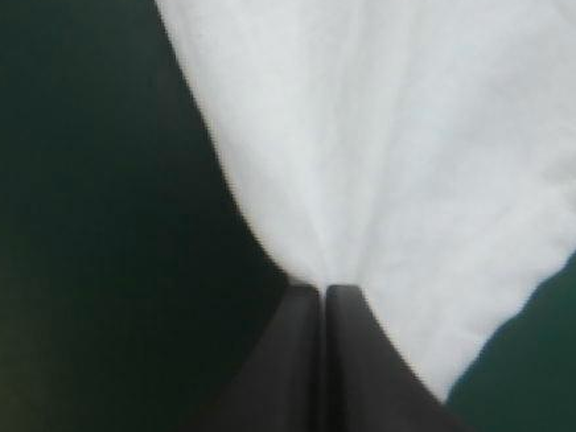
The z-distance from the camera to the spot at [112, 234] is 7.5 inches.
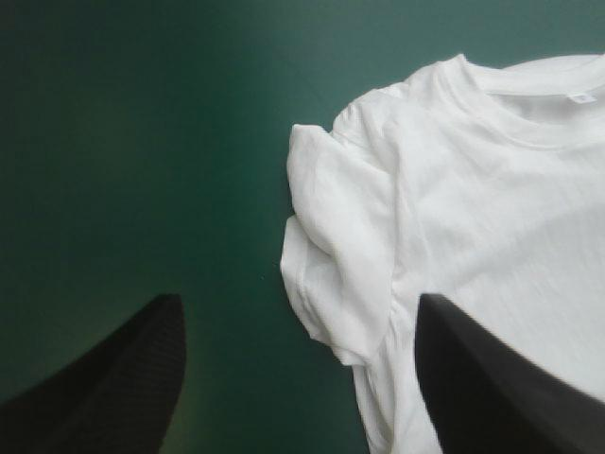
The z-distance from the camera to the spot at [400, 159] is 13.8 inches.
